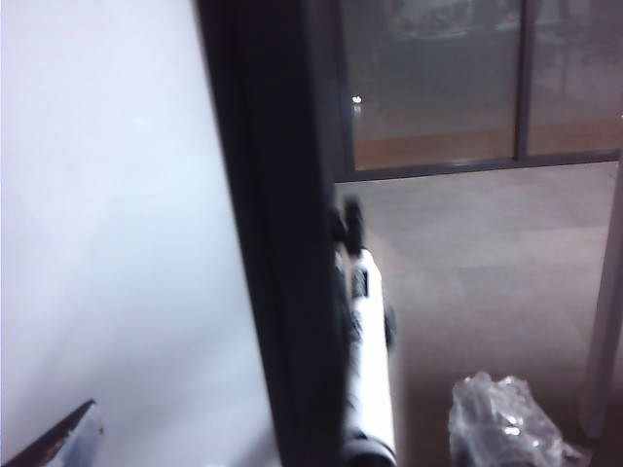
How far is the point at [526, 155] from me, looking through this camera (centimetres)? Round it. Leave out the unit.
280
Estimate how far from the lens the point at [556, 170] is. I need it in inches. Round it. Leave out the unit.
109
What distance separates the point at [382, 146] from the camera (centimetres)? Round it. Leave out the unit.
289
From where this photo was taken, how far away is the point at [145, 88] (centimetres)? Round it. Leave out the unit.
15
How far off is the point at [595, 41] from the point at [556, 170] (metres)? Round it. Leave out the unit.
0.75
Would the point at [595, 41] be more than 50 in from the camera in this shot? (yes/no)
yes
